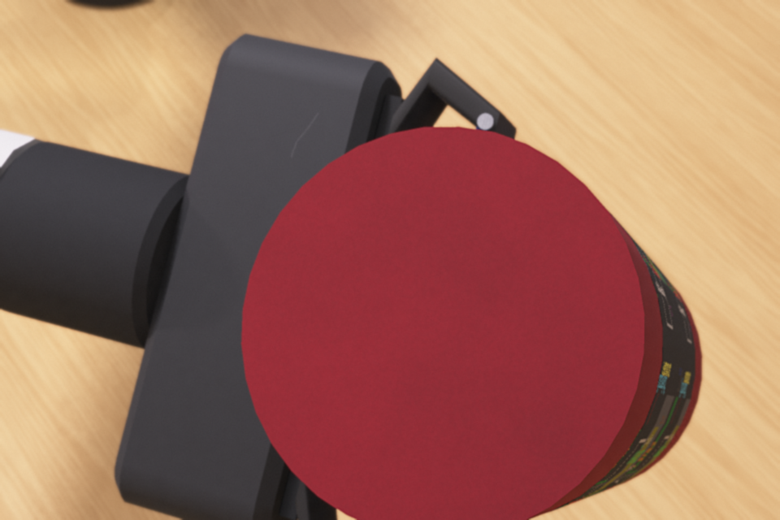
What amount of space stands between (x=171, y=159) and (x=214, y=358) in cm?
42.0

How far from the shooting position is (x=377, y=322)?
0.29 m

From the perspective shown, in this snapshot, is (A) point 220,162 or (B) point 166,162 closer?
(A) point 220,162

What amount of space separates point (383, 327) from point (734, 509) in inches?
17.96

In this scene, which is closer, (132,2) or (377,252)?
(377,252)

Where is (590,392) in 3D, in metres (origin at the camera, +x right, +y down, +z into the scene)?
(0.036, 0.024, 0.275)

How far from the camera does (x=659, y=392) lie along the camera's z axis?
0.32 m

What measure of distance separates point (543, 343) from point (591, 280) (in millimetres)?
14

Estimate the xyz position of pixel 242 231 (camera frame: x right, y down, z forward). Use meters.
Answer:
(-0.042, -0.008, 0.437)

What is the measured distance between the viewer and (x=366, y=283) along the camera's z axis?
287 mm

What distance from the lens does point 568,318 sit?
0.910ft

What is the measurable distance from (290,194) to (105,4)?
51.7cm

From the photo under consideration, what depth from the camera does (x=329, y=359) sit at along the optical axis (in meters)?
0.29

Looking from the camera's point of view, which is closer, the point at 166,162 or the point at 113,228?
the point at 113,228

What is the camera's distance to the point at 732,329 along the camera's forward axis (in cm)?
76.6

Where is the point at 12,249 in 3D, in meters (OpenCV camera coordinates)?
(-0.109, -0.003, 0.445)

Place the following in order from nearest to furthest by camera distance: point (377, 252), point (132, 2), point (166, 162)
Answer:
point (377, 252)
point (166, 162)
point (132, 2)

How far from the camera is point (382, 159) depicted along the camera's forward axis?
0.948 ft

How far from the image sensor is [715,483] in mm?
710

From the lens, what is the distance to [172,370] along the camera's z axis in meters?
0.44

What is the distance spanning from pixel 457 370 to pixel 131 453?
182mm

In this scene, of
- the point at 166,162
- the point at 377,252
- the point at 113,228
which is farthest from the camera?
the point at 166,162

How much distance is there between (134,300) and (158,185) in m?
0.03
